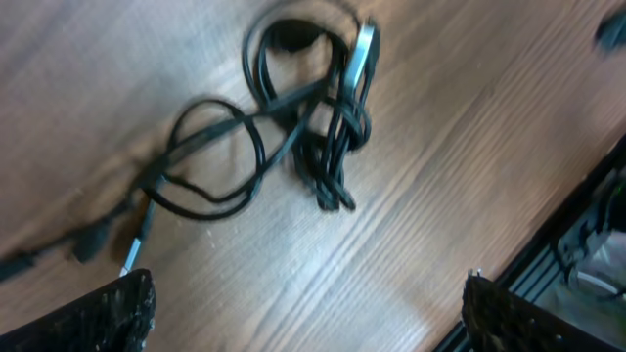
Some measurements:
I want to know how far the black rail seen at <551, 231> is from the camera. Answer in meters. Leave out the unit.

0.38

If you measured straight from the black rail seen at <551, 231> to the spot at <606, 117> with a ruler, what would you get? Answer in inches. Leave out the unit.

6

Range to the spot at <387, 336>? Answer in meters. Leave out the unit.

0.33

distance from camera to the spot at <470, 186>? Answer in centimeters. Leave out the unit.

33

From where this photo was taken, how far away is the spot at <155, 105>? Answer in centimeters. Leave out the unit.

21

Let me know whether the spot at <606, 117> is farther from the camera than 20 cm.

Yes.

